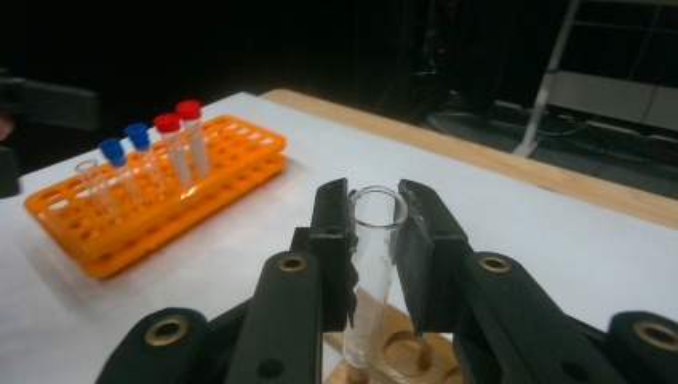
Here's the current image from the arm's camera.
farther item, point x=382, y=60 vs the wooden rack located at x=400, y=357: point x=382, y=60
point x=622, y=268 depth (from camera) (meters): 0.310
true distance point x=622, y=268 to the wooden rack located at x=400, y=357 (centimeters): 26.8
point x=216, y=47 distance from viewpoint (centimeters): 135.9
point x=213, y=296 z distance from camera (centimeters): 29.5
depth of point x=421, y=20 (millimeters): 1899
